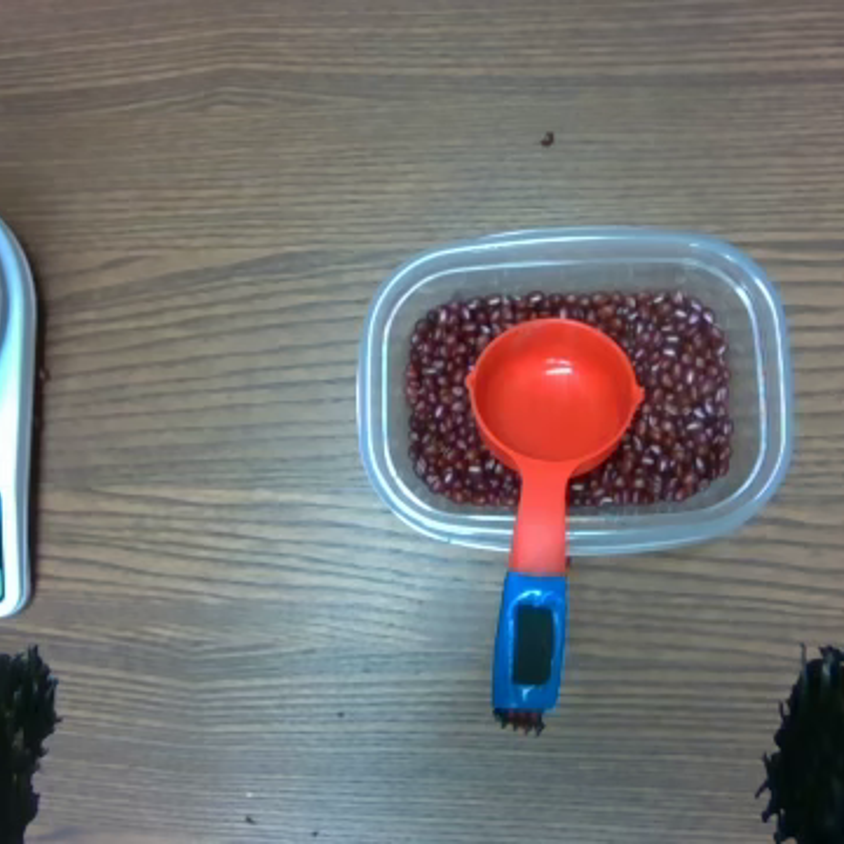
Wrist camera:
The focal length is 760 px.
The Euclidean distance from the gripper fingertips to the orange scoop is 227 mm.
